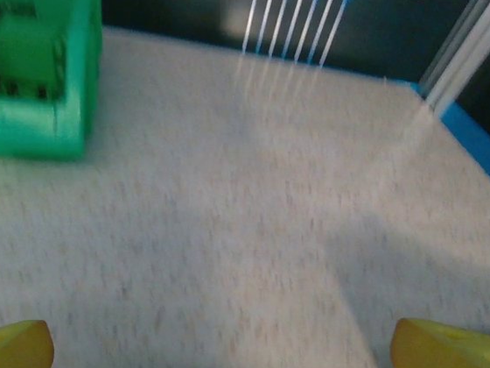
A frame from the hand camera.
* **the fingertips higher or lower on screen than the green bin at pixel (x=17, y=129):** Lower
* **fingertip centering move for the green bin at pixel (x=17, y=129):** Left 11.3 cm, then up 2.9 cm
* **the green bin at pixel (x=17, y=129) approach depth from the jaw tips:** 12.3 cm
